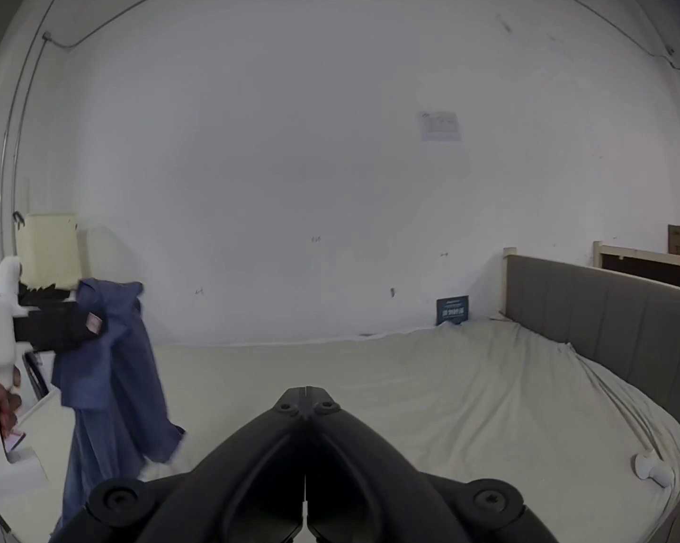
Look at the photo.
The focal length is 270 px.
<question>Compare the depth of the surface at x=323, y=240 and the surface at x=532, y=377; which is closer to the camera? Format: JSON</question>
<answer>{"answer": "surface at x=532, y=377"}</answer>
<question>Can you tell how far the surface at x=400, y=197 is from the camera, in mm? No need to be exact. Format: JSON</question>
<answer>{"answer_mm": 1239}</answer>
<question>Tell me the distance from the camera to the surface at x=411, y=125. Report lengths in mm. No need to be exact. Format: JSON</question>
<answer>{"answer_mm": 1193}</answer>
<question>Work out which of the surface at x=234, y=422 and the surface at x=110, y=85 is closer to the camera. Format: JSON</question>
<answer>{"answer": "surface at x=234, y=422"}</answer>
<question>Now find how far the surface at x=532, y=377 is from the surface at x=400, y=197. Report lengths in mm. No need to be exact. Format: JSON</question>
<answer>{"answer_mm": 938}</answer>
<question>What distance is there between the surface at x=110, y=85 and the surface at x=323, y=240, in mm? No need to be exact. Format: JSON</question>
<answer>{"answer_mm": 1907}</answer>
